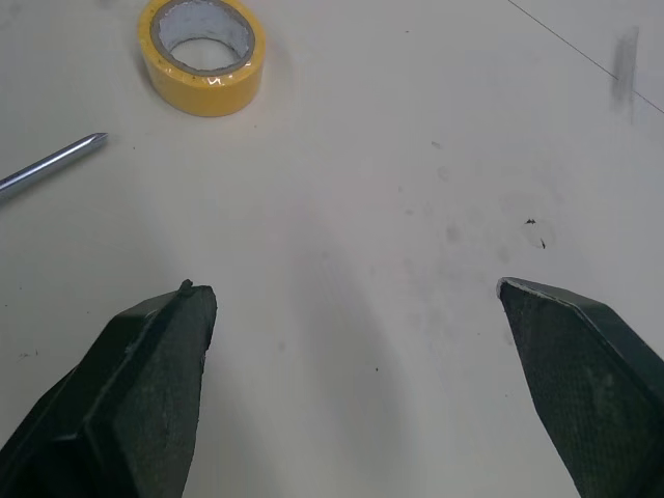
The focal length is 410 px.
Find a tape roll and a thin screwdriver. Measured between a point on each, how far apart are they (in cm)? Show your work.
Tape roll: pixel (201, 92), depth ≈ 14.6 cm
Thin screwdriver: pixel (81, 147), depth ≈ 13.8 cm
Offset across the image ≈ 4.5 cm
Depth offset = 14.6 - 13.8 = 0.8 cm
Distance = √(offset across the image² + depth offset²) = √(4.5² + 0.8²) = 4.6 cm
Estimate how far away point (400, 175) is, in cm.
17.0
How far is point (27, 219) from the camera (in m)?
0.129
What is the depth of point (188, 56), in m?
0.161
